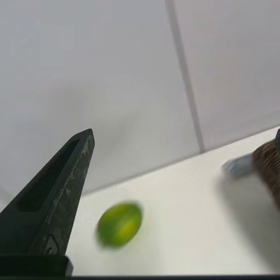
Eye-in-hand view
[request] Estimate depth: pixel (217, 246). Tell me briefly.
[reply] Looks like 38.7 cm.
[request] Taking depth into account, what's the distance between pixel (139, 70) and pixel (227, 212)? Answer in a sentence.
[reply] I'd say 27.8 cm.
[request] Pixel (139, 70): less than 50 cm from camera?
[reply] yes
